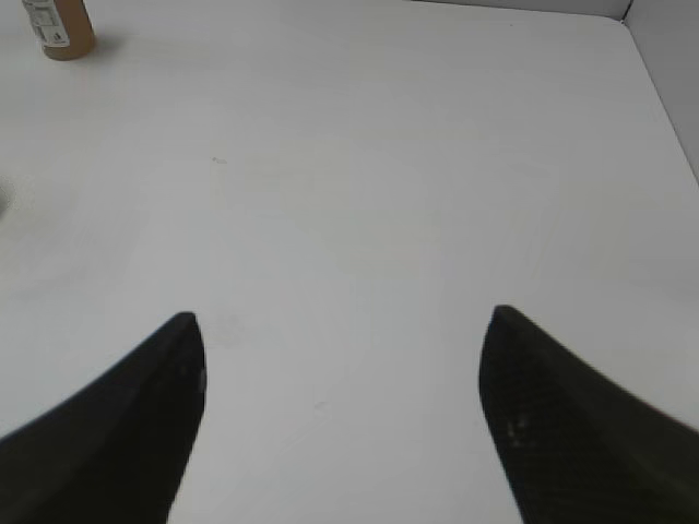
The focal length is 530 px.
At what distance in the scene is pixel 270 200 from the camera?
423mm

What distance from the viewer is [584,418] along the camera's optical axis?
7.9 centimetres

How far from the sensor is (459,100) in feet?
1.672

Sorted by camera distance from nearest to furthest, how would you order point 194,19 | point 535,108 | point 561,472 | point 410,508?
point 561,472 < point 410,508 < point 535,108 < point 194,19

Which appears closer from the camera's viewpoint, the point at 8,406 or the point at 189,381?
the point at 189,381

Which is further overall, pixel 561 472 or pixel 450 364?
pixel 450 364

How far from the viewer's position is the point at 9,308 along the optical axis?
0.356 meters

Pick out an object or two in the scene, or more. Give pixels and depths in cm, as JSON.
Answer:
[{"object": "orange juice bottle", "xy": [58, 26], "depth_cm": 49.4}]

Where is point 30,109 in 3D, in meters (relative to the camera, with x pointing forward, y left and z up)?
(0.476, 0.283, 0.117)

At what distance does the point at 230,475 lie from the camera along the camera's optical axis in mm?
298

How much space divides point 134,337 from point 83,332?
0.110 ft

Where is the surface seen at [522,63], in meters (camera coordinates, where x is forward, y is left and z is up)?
(0.550, -0.174, 0.182)

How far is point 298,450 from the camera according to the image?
0.308m

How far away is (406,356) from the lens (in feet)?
1.137

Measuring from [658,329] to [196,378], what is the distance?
0.352 metres

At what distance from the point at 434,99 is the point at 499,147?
83 mm

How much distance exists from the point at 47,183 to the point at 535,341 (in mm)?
427

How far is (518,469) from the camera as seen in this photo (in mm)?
104
